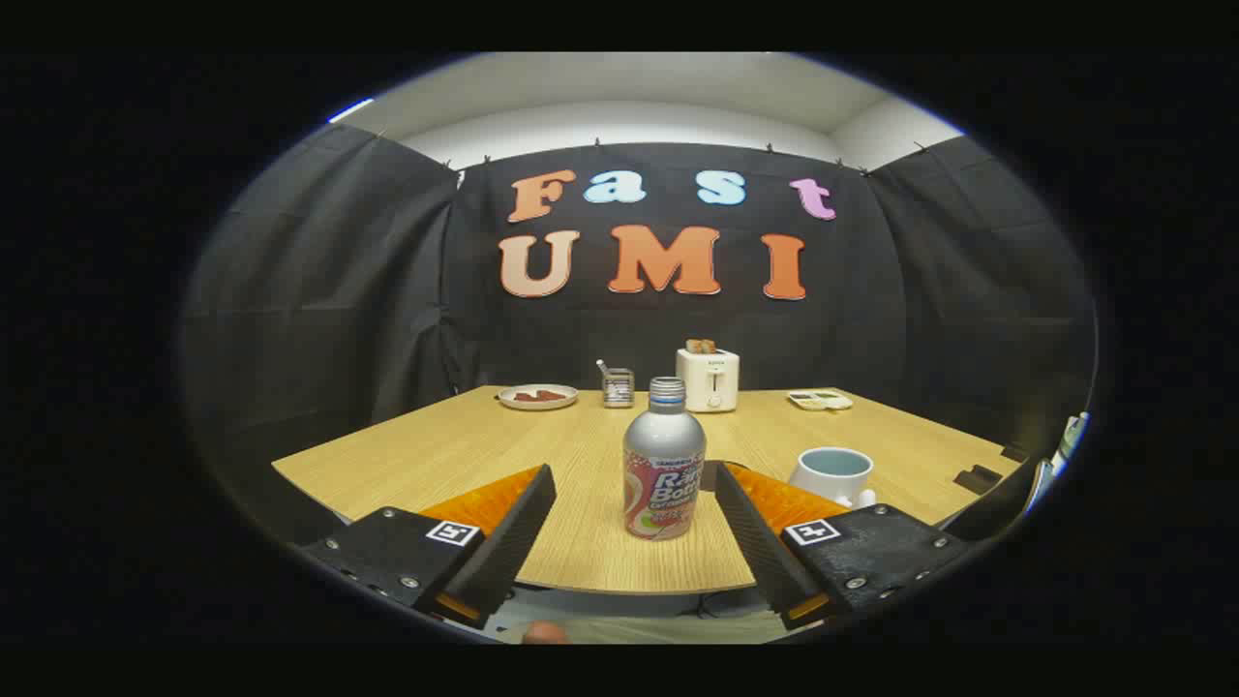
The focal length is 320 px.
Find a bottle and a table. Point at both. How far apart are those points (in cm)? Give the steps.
Bottle: pixel (663, 464), depth ≈ 21.5 cm
Table: pixel (435, 445), depth ≈ 44.7 cm
Offset in the image plane ≈ 35.6 cm
Depth offset = 44.7 - 21.5 = 23.2 cm
Straight-line distance = sqrt(offset in the image plane^2 + depth offset^2) = sqrt(35.6^2 + 23.2^2) = 42.5 cm
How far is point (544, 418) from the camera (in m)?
0.66
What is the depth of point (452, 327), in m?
1.01
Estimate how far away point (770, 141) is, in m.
0.85
